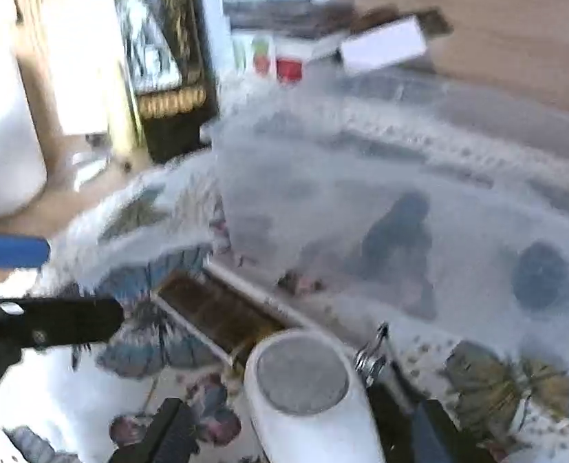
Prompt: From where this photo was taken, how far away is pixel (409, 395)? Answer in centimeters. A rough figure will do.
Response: 15 centimeters

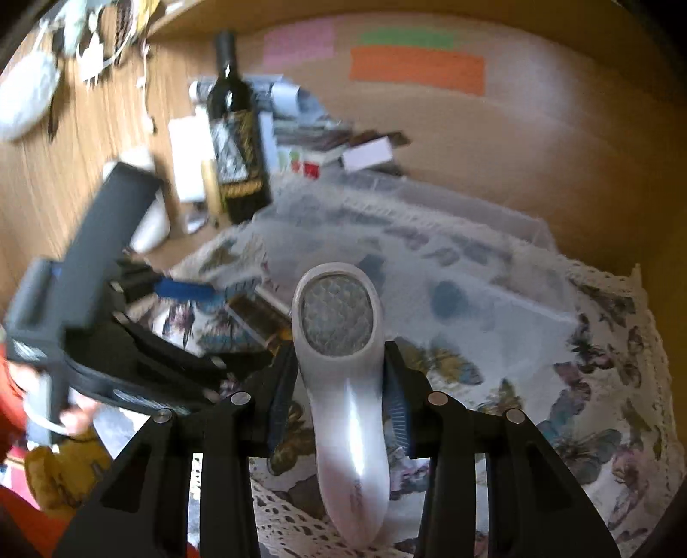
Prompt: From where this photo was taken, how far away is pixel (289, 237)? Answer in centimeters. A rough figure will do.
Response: 31 centimeters

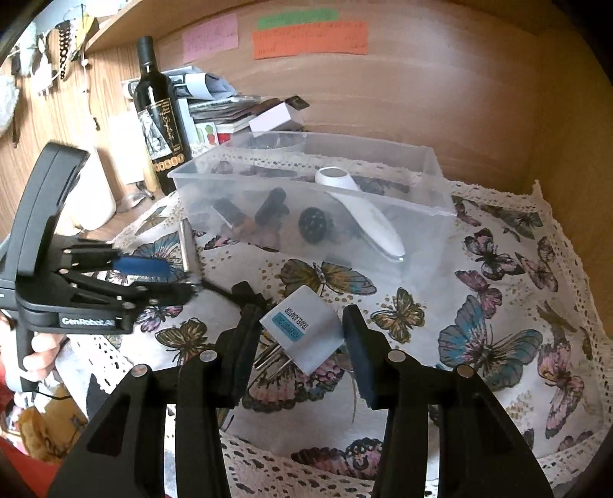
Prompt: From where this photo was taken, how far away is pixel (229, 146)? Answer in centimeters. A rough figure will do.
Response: 28 centimeters

